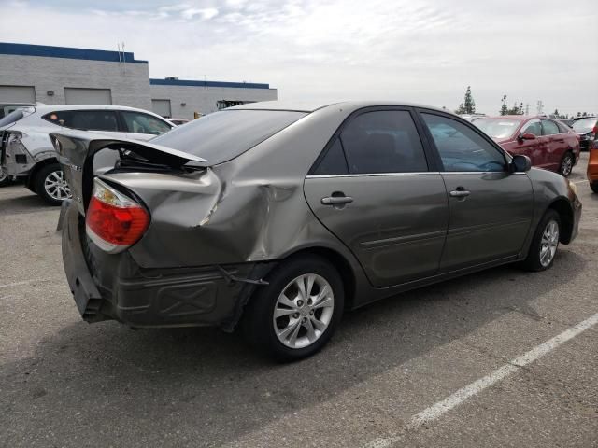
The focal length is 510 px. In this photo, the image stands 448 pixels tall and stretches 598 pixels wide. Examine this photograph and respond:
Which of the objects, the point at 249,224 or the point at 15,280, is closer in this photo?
the point at 249,224

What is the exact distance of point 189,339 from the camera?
11.3 ft

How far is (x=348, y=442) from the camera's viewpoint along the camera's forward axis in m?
2.39

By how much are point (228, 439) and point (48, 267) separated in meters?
3.43

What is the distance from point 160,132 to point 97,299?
716 centimetres

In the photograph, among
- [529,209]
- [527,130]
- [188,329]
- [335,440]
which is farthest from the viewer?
[527,130]

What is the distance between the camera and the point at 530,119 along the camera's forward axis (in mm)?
10336

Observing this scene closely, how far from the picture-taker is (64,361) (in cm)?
313

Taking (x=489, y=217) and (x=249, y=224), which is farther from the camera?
(x=489, y=217)

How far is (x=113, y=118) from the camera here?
884 centimetres

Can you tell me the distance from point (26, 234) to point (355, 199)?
195 inches

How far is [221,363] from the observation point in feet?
10.3

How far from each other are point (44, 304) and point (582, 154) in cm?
2122

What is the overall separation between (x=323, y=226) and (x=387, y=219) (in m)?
0.54

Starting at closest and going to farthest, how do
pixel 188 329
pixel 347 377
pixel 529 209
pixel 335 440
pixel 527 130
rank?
pixel 335 440
pixel 347 377
pixel 188 329
pixel 529 209
pixel 527 130

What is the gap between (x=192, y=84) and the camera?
45.0 meters

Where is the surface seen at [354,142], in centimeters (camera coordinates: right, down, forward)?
(37, -55, 338)

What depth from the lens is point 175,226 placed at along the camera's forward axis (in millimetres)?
2553

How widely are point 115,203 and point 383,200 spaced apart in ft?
5.52

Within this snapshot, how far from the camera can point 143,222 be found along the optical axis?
2494 mm

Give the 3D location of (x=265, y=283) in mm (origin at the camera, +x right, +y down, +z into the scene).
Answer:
(-184, 330, 2816)

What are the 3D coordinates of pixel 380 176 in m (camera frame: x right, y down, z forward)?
(0.55, -0.32, 3.40)

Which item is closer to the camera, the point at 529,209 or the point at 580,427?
the point at 580,427
